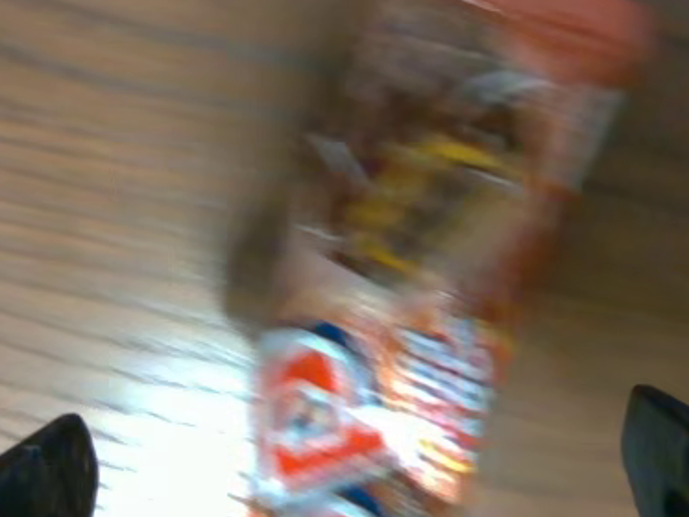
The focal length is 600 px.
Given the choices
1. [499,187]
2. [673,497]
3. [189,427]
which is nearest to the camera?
[673,497]

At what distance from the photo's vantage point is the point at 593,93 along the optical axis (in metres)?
0.12

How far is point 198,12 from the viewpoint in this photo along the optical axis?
0.395ft

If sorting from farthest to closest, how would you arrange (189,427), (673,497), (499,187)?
(189,427) > (499,187) > (673,497)

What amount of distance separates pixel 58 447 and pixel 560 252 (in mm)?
96

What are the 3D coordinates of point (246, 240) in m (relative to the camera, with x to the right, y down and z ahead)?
(-0.021, -0.004, 0.126)

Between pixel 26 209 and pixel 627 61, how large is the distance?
0.13 metres

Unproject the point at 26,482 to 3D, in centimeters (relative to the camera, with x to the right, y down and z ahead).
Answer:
(-4.2, 3.0, 7.9)

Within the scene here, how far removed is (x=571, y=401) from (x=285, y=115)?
84mm

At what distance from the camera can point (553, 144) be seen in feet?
0.38

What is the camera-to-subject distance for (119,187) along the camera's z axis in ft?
0.42

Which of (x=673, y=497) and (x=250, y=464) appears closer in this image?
(x=673, y=497)

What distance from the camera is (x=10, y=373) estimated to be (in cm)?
13.6

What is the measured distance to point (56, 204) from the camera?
0.423ft

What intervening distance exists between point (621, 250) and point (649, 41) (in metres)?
0.04

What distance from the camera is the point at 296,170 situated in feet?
0.40

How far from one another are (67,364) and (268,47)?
3.25 inches

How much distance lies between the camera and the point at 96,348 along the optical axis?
0.435 ft

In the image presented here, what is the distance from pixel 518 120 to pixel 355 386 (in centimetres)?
6.0

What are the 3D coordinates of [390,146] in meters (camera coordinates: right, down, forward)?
(0.009, -0.021, 0.114)

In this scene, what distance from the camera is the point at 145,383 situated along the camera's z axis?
13.3 cm

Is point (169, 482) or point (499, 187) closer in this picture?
point (499, 187)
